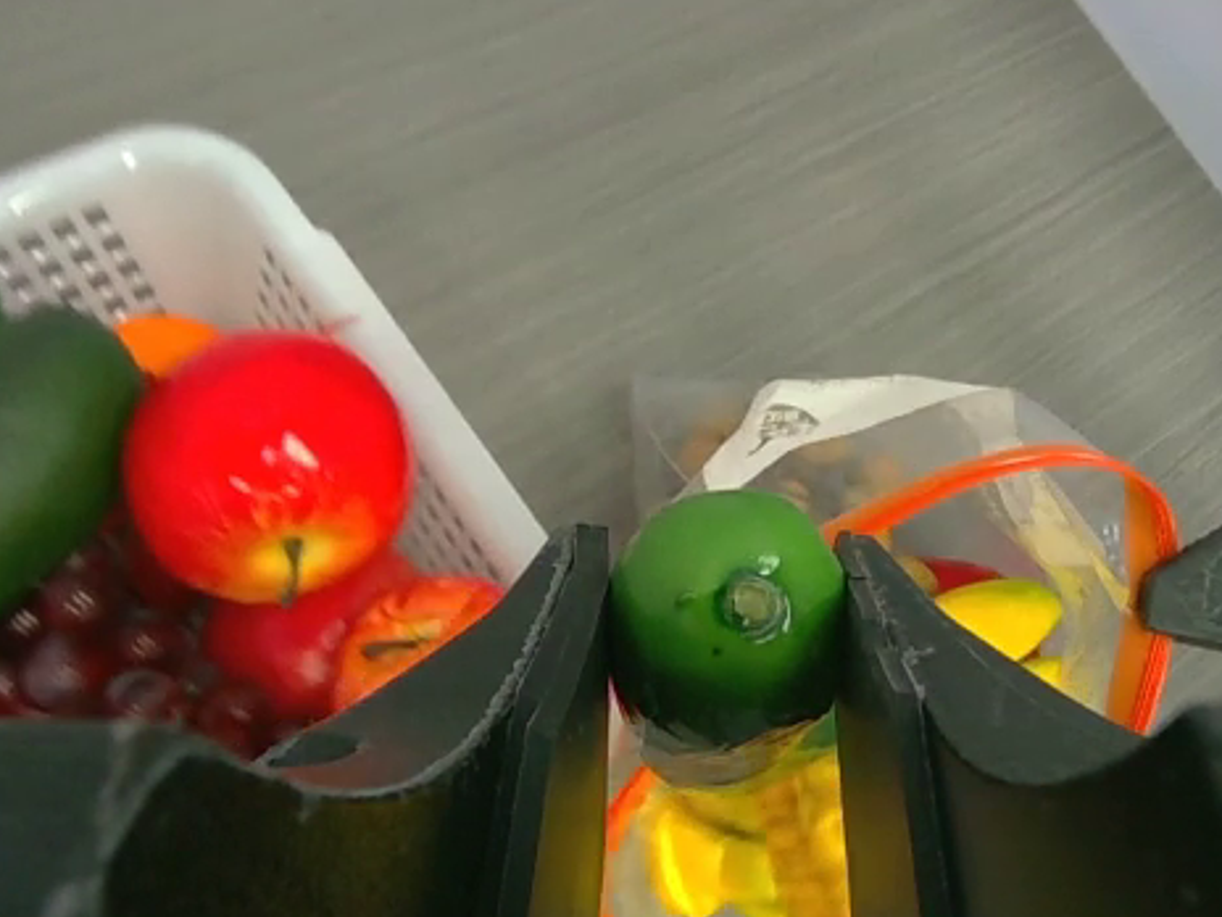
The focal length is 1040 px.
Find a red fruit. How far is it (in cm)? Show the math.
Position in the image: (267, 454)
Edges: (151, 548), (380, 388)
Size in pixels = sqrt((380 - 151)^2 + (548 - 388)^2) = 279 px
True size ≈ 7.4 cm
Distance = focal length * true size / size in pixels = 1040 * 7.4 / 279 = 27.6 cm
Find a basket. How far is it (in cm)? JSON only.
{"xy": [140, 220], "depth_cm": 35.2}
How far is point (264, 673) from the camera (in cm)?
31.1
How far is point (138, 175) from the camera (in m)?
0.339
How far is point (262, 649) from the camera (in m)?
0.313
